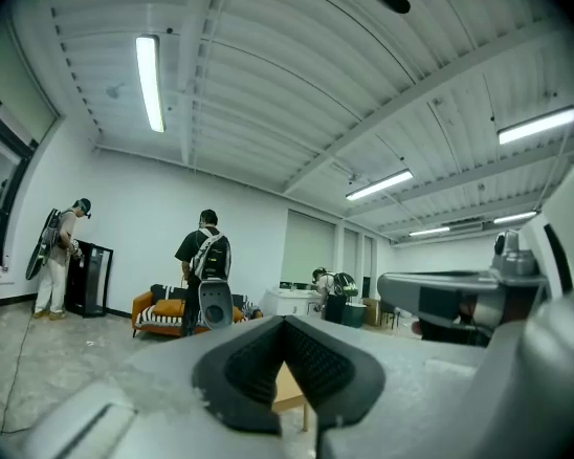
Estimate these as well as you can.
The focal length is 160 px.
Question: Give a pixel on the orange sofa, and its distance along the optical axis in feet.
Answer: (x=164, y=310), 4.7 ft

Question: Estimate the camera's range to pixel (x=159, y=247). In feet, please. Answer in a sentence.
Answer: From the look of it, pixel (x=159, y=247) is 6.5 ft from the camera.

